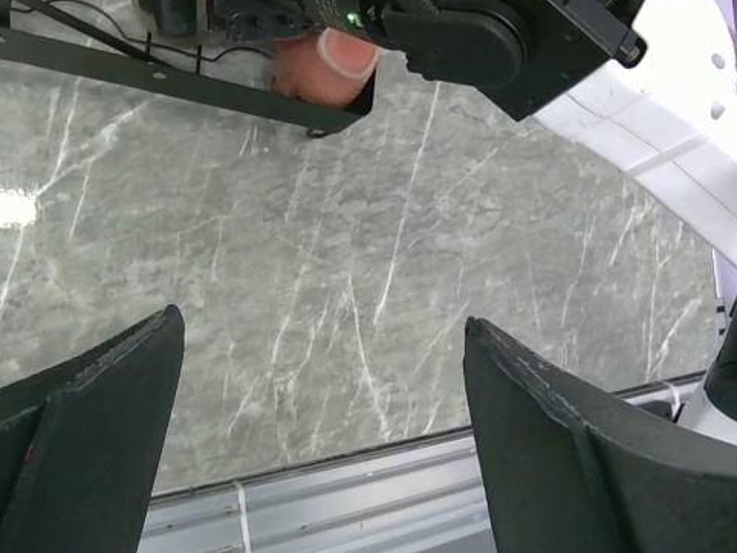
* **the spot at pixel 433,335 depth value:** 55.7 centimeters
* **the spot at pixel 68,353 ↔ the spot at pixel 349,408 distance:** 22.6 centimeters
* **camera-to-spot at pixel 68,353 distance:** 40.7 centimeters
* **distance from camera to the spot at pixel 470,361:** 14.3 centimeters
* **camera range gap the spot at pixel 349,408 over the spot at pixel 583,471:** 43.6 centimeters
